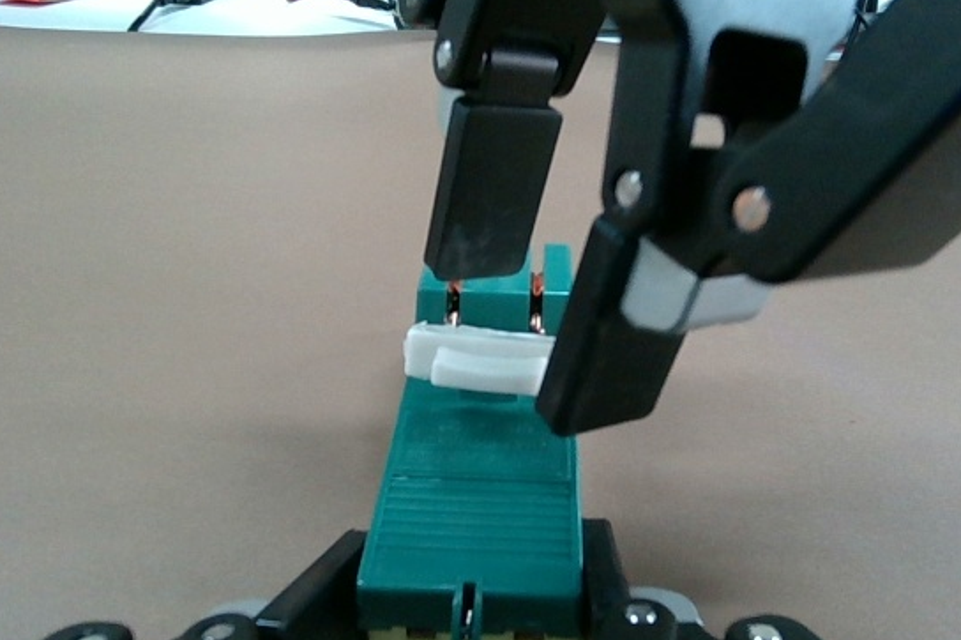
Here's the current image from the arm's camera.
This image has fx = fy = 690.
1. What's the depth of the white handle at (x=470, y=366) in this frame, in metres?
about 0.141 meters
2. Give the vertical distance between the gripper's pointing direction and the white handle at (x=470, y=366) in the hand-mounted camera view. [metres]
0.050 meters up
